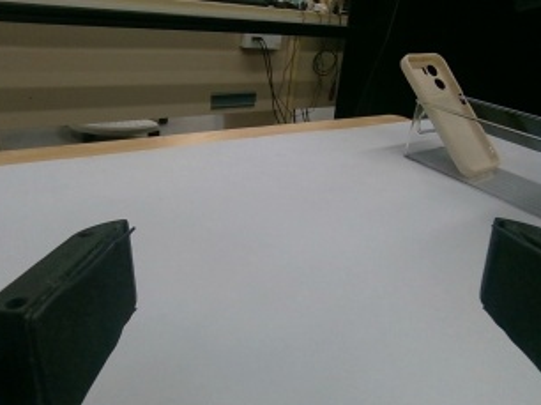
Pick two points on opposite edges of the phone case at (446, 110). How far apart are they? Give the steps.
Real span ≈ 17.5 cm
Opposite edges: (415, 54), (483, 174)
Span in pixels = √((483 − 415)² + (174 − 54)²) = 138 px
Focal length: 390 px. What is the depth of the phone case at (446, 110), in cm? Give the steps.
Distance from the camera = focal length × real span ÷ span in pixels = 390 × 17.5 ÷ 138 = 49.5 cm
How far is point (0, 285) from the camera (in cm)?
22.9
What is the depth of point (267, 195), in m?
0.36
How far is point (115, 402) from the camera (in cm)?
17.2
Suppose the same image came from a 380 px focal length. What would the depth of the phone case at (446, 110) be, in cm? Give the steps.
Distance from the camera = focal length × real span ÷ span in pixels = 380 × 17.5 ÷ 138 = 48.2 cm
